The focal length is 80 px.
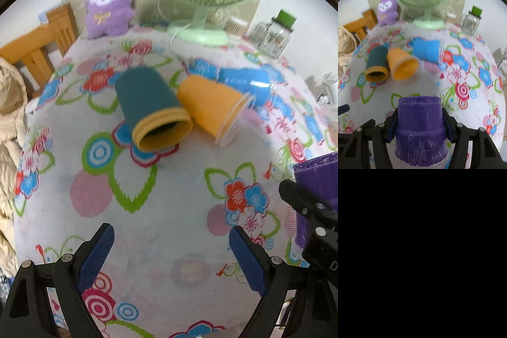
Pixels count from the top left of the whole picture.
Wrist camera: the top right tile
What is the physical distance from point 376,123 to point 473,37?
567 mm

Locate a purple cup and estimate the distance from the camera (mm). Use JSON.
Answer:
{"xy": [421, 130], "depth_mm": 67}

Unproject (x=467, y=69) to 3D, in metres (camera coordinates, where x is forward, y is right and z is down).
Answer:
(0.233, 0.149, -0.050)

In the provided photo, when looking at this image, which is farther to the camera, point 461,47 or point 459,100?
point 461,47

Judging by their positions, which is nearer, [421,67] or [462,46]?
[421,67]

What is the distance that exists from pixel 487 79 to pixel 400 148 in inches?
12.78

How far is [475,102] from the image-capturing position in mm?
192

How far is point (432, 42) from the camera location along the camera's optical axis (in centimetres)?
18.6

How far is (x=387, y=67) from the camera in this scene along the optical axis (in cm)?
19.6

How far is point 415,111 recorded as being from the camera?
0.074 m

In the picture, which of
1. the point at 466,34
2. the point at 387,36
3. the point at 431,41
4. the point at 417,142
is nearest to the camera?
the point at 417,142

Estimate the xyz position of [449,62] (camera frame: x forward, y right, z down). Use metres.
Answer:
(0.241, 0.086, -0.071)

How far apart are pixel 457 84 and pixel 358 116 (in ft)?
1.019

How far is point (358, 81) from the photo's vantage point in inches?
8.34

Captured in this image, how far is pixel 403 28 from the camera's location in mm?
325

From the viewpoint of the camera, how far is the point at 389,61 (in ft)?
0.600

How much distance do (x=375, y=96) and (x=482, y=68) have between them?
0.378m

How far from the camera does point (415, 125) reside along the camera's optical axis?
6.9 cm
